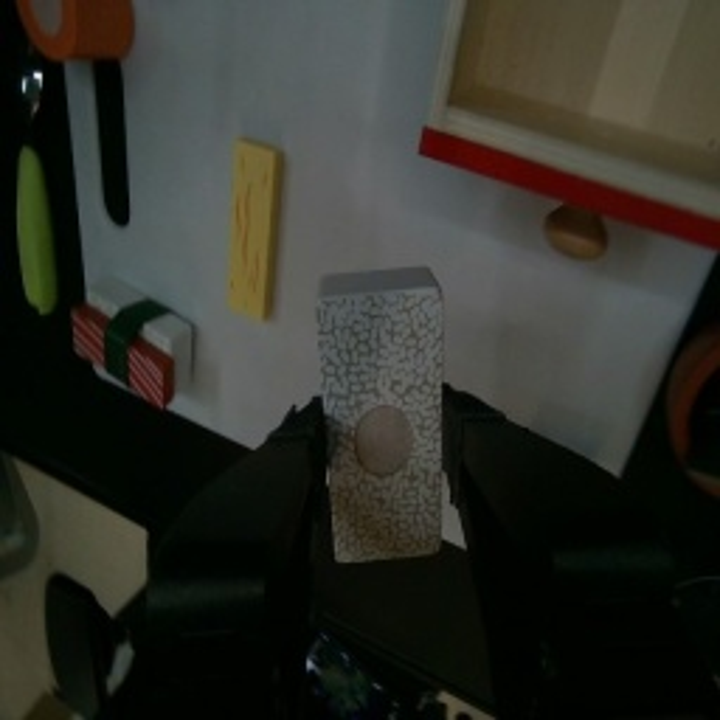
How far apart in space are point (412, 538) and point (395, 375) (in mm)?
41

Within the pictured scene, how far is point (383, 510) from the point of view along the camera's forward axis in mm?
137

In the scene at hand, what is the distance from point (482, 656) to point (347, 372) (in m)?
0.257

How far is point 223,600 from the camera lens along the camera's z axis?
70 millimetres

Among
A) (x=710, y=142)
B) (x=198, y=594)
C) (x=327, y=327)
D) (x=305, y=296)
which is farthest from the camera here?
(x=305, y=296)

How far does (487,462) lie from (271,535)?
0.165 ft

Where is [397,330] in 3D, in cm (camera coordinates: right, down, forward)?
(1.1, -0.6, 12.4)

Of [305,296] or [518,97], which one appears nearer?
[518,97]

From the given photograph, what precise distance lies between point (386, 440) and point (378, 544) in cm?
2.7

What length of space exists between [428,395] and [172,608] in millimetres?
80

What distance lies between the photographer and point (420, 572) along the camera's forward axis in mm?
307

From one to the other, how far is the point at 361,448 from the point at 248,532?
5.9cm

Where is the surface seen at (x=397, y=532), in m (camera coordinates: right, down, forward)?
(0.012, 0.041, 0.139)

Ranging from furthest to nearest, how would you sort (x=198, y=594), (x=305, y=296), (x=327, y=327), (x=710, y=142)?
1. (x=305, y=296)
2. (x=710, y=142)
3. (x=327, y=327)
4. (x=198, y=594)

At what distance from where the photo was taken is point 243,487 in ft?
0.293

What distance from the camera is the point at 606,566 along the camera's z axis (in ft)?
0.233

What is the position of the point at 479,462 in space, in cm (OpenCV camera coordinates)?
(2.8, 1.8, 10.5)

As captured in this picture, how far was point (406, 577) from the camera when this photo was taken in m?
0.313

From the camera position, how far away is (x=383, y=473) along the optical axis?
0.135m

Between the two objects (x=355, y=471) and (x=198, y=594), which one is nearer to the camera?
(x=198, y=594)

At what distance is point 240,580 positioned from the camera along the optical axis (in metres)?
0.071

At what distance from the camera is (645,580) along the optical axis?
0.071m

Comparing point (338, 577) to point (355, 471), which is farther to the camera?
point (338, 577)
